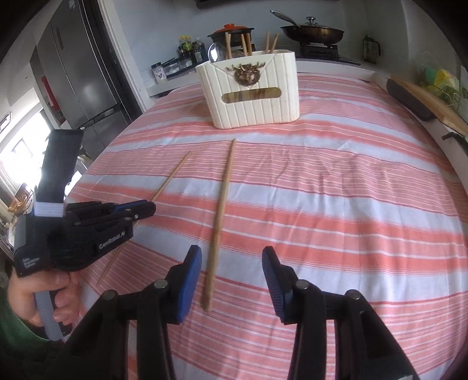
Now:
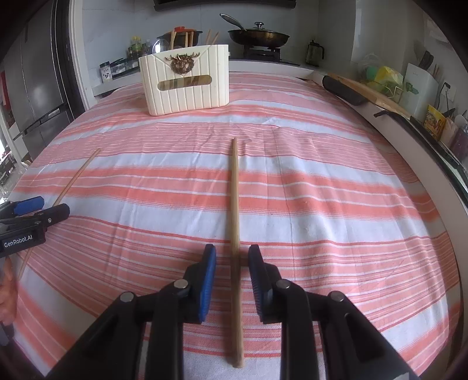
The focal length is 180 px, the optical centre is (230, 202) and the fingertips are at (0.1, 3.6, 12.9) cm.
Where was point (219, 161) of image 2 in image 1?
[298, 201]
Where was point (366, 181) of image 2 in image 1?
[432, 228]
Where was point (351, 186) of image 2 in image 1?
[419, 235]
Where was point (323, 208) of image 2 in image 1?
[390, 264]
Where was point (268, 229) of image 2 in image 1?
[339, 287]
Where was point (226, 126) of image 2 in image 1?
[302, 151]
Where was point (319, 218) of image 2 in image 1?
[384, 277]
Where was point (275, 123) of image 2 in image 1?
[351, 148]
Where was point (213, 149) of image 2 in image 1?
[290, 184]
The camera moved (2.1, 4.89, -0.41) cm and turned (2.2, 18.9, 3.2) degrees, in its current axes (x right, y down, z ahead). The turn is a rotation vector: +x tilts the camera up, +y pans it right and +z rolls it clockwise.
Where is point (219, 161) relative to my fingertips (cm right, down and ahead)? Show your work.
Same point in image 1: (298, 201)
Lens distortion: small
With the camera's turn undone = (298, 201) rotated by (-2.2, -18.9, -3.2) degrees = (236, 206)
Shift in y = 206 − 161 = 45 px
Pixels from centre = 206 − 202 = 4 px
Depth = (focal length × move down − pixels from centre × move ahead) / shift = (180 × 4.89 − 4 × (-0.41)) / 45 = (880.2 − (-1.64)) / 45 = 881.84 / 45 = 19.6 cm
Right of the camera = (x − centre x) × depth / focal length = (219 − 230) × 19.6 / 180 = -1.2 cm
Down from the camera = (y − centre y) × depth / focal length = (161 − 202) × 19.6 / 180 = -4.5 cm
Offset = (right, down, depth) − fingertips = (-1.2, -4.5, 19.6) − (0.1, 3.6, 12.9) = (-1.3, -8.1, 6.7) cm
Would the fingertips close on that exact spot? no
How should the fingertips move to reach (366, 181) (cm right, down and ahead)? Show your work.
Same point in image 1: (432, 228)
Lens distortion: too large to triangulate
Depth by eye ≈ 17.7 cm
Right of the camera ≈ 17.0 cm
Down from the camera ≈ -2.6 cm
Offset = (right, down, depth) − fingertips = (17.0, -2.6, 17.7) − (0.1, 3.6, 12.9) = (16.9, -6.2, 4.8) cm
Would the fingertips close on that exact spot? no
